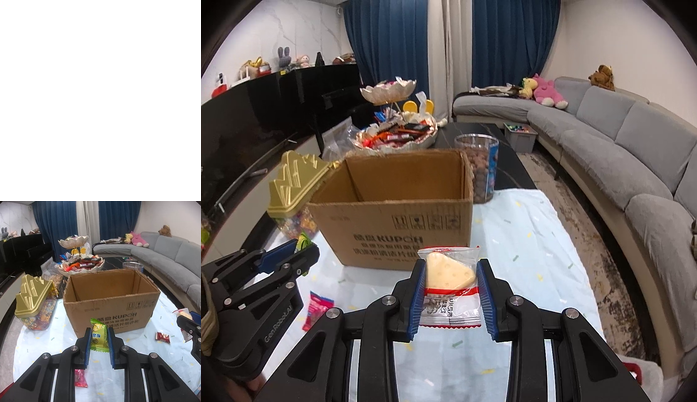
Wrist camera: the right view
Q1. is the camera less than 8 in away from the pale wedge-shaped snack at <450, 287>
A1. Yes

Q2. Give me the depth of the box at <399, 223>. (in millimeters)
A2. About 227 mm

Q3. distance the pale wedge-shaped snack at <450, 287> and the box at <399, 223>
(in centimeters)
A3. About 14.1 cm

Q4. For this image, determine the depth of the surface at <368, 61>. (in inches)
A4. About 71.1 in

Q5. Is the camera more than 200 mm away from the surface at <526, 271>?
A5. Yes

